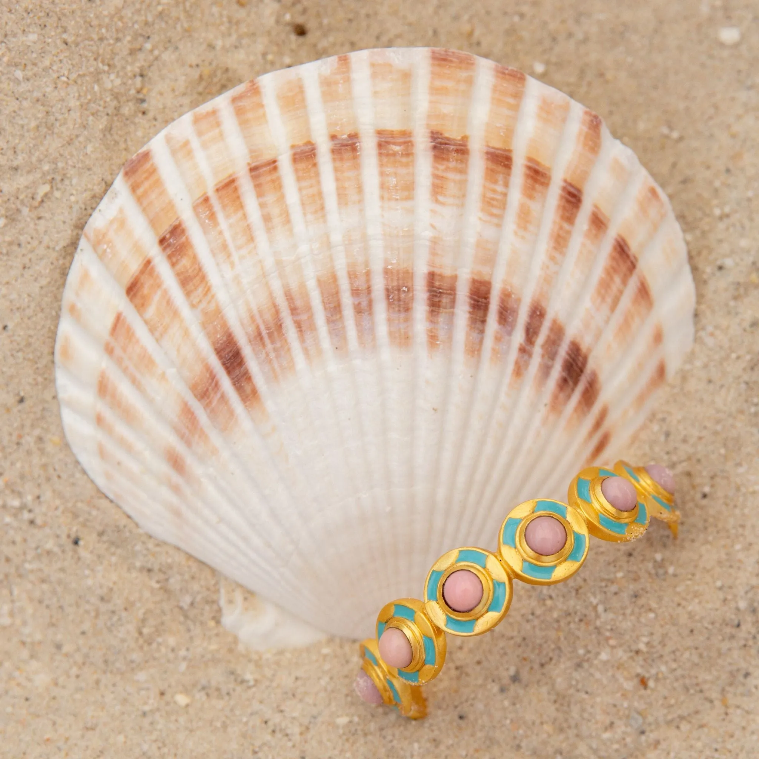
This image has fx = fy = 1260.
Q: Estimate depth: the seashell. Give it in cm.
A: 8.2 cm.
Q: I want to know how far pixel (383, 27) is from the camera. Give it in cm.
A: 9.2 cm.
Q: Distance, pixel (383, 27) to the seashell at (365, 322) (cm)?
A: 2.5 cm.
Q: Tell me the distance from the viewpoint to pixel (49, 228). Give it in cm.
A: 8.6 cm.
